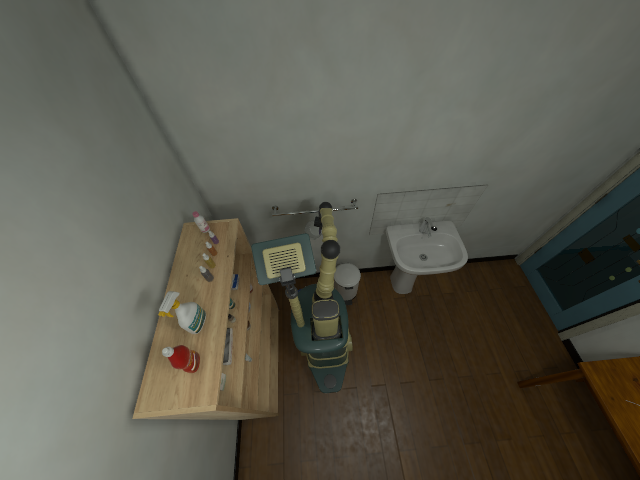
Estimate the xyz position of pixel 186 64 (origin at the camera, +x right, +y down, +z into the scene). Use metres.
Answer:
(-0.567, -0.746, 1.122)

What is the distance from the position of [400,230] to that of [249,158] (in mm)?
1287

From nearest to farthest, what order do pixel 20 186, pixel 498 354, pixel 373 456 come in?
1. pixel 20 186
2. pixel 373 456
3. pixel 498 354

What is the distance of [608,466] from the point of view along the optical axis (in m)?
1.918

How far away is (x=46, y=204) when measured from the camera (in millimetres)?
725

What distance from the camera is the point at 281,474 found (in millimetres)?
1950

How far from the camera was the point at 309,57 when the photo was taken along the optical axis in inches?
44.88

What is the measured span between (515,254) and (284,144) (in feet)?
9.028

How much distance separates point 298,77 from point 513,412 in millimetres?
2840

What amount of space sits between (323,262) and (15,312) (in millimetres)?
1054

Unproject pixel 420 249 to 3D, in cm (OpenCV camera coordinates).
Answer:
(83.6, 7.9, 219.5)

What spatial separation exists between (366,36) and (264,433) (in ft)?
8.707

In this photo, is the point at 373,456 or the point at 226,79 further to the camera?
the point at 373,456

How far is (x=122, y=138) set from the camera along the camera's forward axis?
1050 millimetres

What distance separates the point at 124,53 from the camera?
1072mm

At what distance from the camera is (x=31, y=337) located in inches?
25.93

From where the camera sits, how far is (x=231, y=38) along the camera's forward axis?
1.061 m

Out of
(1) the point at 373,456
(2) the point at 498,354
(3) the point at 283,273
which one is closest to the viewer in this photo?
(3) the point at 283,273

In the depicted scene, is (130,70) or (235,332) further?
(235,332)

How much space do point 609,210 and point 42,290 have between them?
313.5 centimetres

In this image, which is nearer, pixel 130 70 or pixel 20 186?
pixel 20 186

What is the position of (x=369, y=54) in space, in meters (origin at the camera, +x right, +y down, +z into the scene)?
(0.216, -0.808, 1.150)

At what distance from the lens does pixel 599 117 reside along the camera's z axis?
1513mm
